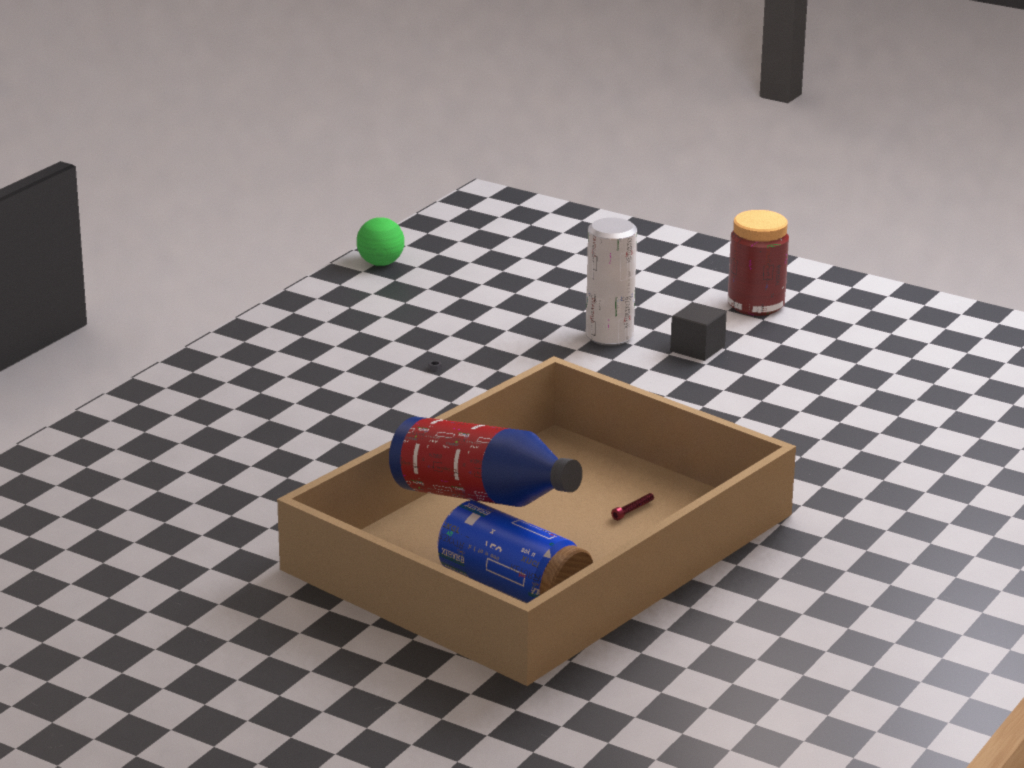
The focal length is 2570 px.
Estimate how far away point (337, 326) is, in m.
2.867
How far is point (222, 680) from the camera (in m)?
2.221
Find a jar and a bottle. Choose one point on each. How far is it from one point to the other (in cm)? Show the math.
Jar: at (507, 551), depth: about 230.4 cm
Bottle: at (478, 462), depth: about 232.4 cm
Difference across the image: about 8.3 cm
Depth difference = 232.4 - 230.4 = 2.0 cm
Straight-line distance = sqrt(difference across the image^2 + depth difference^2) = sqrt(8.3^2 + 2.0^2) = 8.5 cm
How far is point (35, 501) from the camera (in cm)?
250.2
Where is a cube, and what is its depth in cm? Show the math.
Position in the image: (698, 331)
Opposite edges: (696, 358), (699, 304)
Apparent size = sqrt((699 - 696)^2 + (358 - 304)^2) = 54 px
Physical size: about 6.1 cm
Depth = focal length * physical size / apparent size = 2570 * 6.1 / 54 = 290.3 cm
